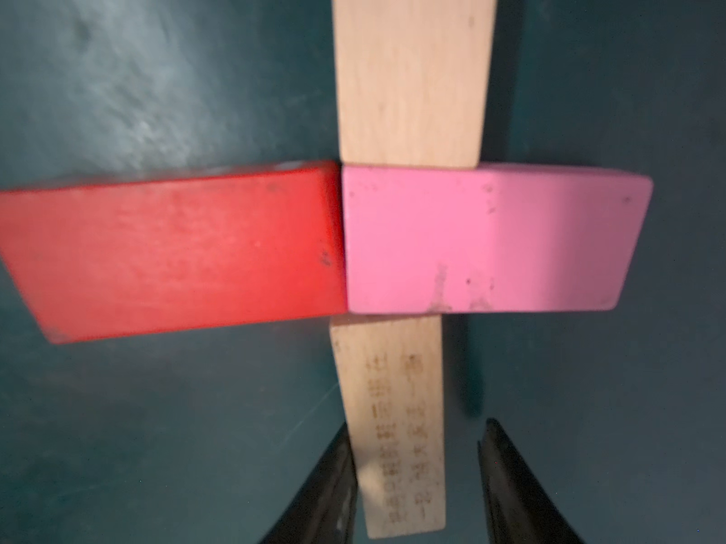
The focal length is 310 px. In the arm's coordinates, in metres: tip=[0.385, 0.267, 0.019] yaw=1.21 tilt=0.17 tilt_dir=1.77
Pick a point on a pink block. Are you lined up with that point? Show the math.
Pink block: pixel (497, 236)
Going straight down, the gripper lands at: (411, 442)
Offset right in the image ~ 0.015 m
Offset up in the image ~ 0.065 m
Image right, in the arm's axes = (cos(yaw), sin(yaw)) = (cos(1.21), sin(1.21)) = (0.353, 0.936)
Image up, in the arm's axes = (-sin(yaw), cos(yaw)) = (-0.936, 0.353)
Move = offset right * image right + offset up * image up = 0.015 * (0.353, 0.936) + 0.065 * (-0.936, 0.353) = (-0.056, 0.037) m
Target = tip + move = (0.385, 0.267) + (-0.056, 0.037) = (0.329, 0.304) m
Distance to move = sqrt((-0.056)**2 + 0.037**2) = 0.067 m
Lined up (within 0.02 m)? 0.067 >= 0.02, so no
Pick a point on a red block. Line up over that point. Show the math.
Red block: pixel (138, 257)
Going straight down, the gripper lands at: (411, 442)
Offset right in the image ~ -0.054 m
Offset up in the image ~ 0.062 m
Image right, in the arm's axes = (cos(yaw), sin(yaw)) = (cos(1.21), sin(1.21)) = (0.353, 0.936)
Image up, in the arm's axes = (-sin(yaw), cos(yaw)) = (-0.936, 0.353)
Move = offset right * image right + offset up * image up = -0.054 * (0.353, 0.936) + 0.062 * (-0.936, 0.353) = (-0.077, -0.029) m
Target = tip + move = (0.385, 0.267) + (-0.077, -0.029) = (0.308, 0.238) m
Distance to move = sqrt((-0.077)**2 + (-0.029)**2) = 0.082 m
Lined up already (within 0.02 m)? 0.082 >= 0.02, so no
